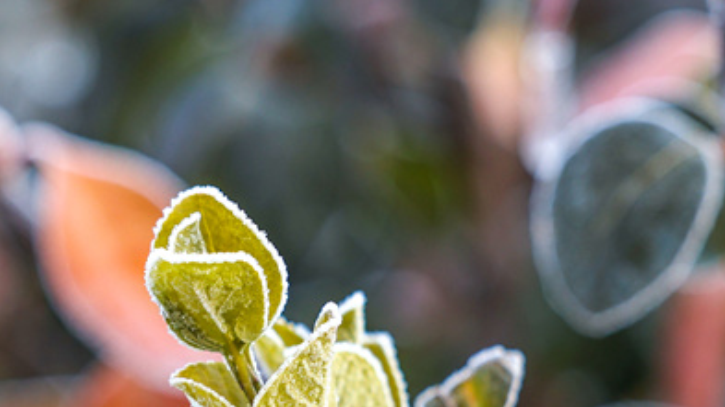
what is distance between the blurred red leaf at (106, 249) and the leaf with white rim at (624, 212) The Euclidean distance from the blurred red leaf at (106, 249) to the leaf with white rim at (624, 212) measures 2.8 inches.
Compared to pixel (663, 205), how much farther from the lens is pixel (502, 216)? From the viewpoint, pixel (502, 216) is farther than pixel (663, 205) by approximately 4.1 inches.
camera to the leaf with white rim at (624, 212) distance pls From the lens, the leaf with white rim at (624, 212) is about 9.0 inches away.
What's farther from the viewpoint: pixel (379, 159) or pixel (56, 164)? Comparing how far pixel (379, 159) and pixel (56, 164) are from the camera, the farther is pixel (379, 159).
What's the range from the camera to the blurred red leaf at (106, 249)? Seen from the camera, the blurred red leaf at (106, 249) lies at a depth of 10.2 inches.
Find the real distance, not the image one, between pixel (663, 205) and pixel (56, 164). The vector from pixel (663, 205) to pixel (56, 164) has a length of 3.4 inches.
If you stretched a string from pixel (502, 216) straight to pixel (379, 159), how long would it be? The distance from pixel (502, 216) to pixel (379, 159) is 1.0 inches.
